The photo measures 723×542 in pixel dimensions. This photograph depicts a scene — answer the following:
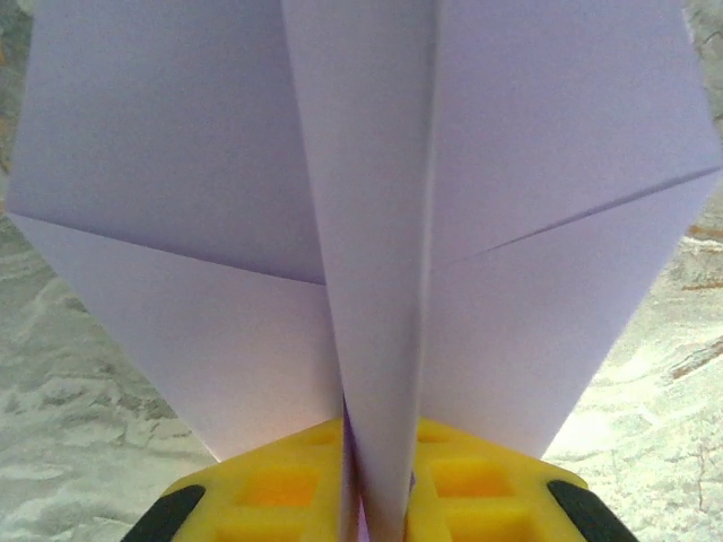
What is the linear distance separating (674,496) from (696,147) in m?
0.093

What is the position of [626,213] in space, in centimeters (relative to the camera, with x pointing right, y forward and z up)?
(5.1, 8.6, 1.1)

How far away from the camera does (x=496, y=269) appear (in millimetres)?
85

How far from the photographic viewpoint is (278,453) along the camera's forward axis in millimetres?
73

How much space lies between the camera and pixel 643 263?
3.60 inches

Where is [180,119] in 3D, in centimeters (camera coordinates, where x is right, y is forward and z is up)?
(-3.0, 7.0, 2.4)

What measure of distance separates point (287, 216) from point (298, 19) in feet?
0.102

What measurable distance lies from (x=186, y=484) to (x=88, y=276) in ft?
0.123

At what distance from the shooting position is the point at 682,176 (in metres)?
0.087

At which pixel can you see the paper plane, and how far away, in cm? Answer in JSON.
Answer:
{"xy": [497, 169], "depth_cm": 8.0}

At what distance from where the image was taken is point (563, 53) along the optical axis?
0.078m

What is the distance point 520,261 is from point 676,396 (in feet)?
0.207

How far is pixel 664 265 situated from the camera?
98 mm

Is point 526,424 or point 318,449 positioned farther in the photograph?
point 526,424

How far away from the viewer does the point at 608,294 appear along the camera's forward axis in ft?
0.302

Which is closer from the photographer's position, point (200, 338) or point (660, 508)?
point (200, 338)

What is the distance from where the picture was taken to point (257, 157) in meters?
0.074
